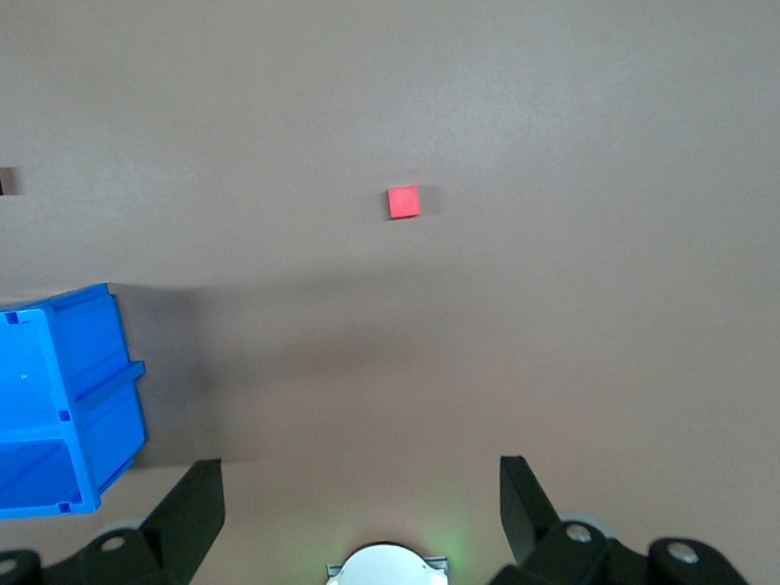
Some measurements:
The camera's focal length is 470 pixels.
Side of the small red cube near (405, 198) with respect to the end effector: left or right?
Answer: right
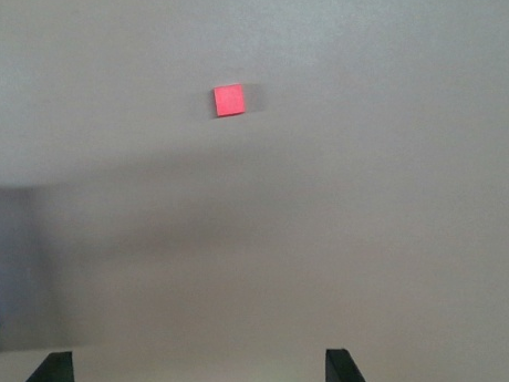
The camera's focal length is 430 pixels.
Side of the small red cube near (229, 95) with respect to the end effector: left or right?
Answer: right
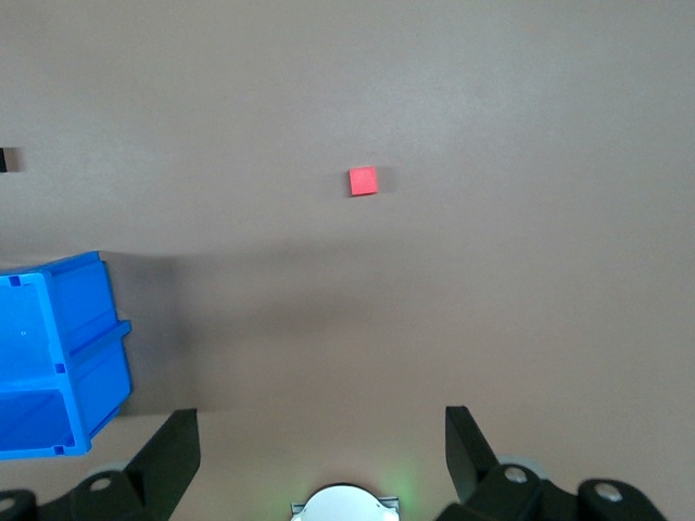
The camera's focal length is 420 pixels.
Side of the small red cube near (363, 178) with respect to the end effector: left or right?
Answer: right
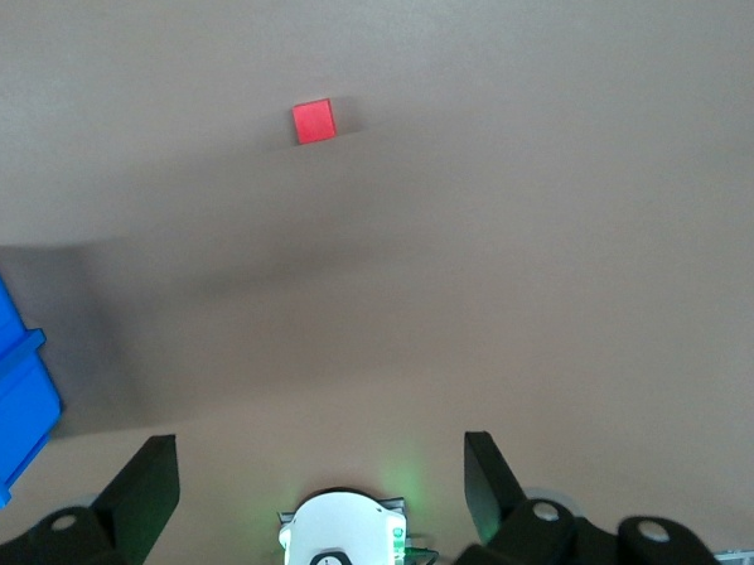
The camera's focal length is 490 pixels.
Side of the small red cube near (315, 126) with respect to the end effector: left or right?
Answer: left
